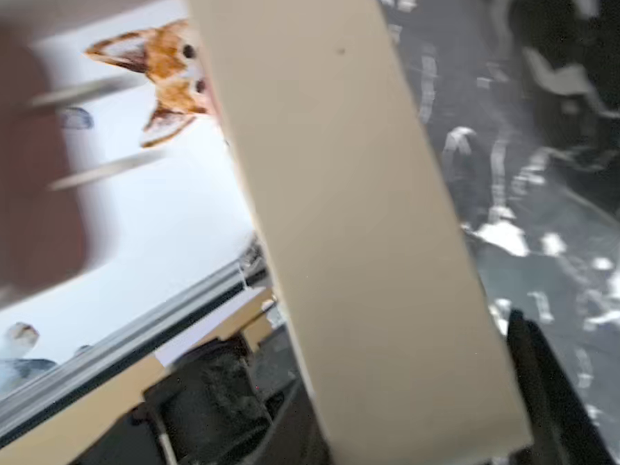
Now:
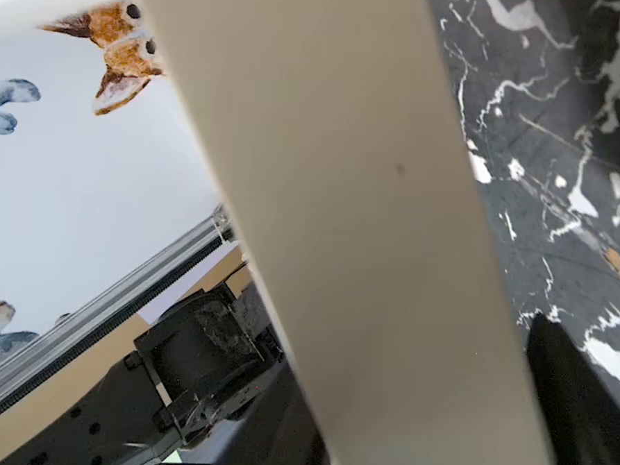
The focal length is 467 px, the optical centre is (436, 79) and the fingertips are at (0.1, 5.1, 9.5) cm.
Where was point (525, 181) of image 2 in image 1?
[564, 259]
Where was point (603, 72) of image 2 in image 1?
out of view
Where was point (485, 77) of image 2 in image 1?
[525, 141]
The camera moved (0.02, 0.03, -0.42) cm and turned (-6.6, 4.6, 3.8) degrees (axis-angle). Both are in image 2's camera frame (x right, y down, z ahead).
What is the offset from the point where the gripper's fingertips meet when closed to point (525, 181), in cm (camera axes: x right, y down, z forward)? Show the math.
In image 1: (564, 259)
Lens distortion: small
Corrected for the turn = (564, 259) rotated by (6.6, -4.6, -3.8) degrees = (530, 190)
Shift in y = 190 − 181 = 9 px, too small to triangulate
Depth by eye ≈ 13.5 cm
Right of the camera ≈ 2.6 cm
Down from the camera ≈ 2.7 cm
Offset = (right, down, depth) − fingertips = (2.6, 2.7, 13.5) − (0.1, 5.1, 9.5) = (2.5, -2.4, 4.0) cm
Is that point where the fingertips would close? no
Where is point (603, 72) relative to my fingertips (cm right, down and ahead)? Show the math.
In image 1: out of view, so can't triangulate
Depth by eye ≈ 9.6 cm
Right of the camera = (x − centre x) × depth ÷ focal length = (603 − 436) × 9.6 ÷ 467 = 3.4 cm
Down from the camera = (y − centre y) × depth ÷ focal length = (72 − 79) × 9.6 ÷ 467 = -0.1 cm
Offset = (right, down, depth) − fingertips = (3.4, -0.1, 9.6) − (0.1, 5.1, 9.5) = (3.3, -5.2, 0.1) cm
Is that point where the fingertips would close? no
